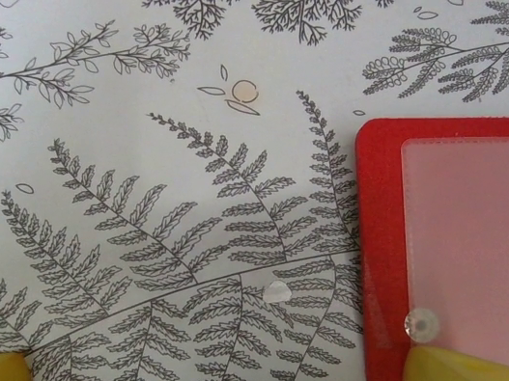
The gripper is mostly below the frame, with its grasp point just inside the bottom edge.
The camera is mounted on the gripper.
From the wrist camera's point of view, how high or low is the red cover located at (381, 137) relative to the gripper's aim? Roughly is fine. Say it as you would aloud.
up five centimetres
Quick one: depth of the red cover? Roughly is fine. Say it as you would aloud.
ten centimetres
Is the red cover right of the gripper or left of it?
right
